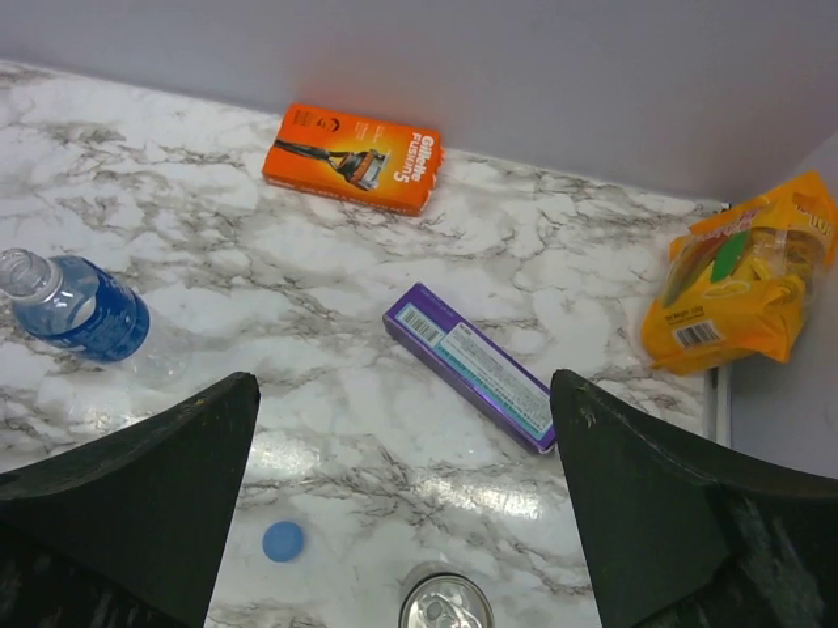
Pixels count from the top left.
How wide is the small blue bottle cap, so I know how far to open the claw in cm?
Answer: 3.5
